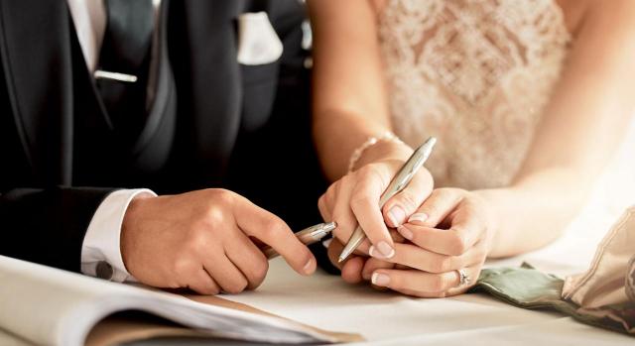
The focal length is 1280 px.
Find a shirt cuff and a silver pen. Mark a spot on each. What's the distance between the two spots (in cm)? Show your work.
Shirt cuff: pixel (108, 237), depth ≈ 100.9 cm
Silver pen: pixel (393, 189), depth ≈ 101.5 cm
Gap in the image plane ≈ 22.8 cm
Depth gap = 101.5 - 100.9 = 0.6 cm
Straight-line distance = sqrt(gap in the image plane^2 + depth gap^2) = sqrt(22.8^2 + 0.6^2) = 22.8 cm
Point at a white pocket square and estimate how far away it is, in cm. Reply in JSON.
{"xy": [257, 40], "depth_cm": 131.5}
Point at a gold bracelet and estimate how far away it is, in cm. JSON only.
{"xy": [368, 145], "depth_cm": 122.9}
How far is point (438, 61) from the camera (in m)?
1.434
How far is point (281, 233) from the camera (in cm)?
97.2
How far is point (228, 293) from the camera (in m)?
0.996
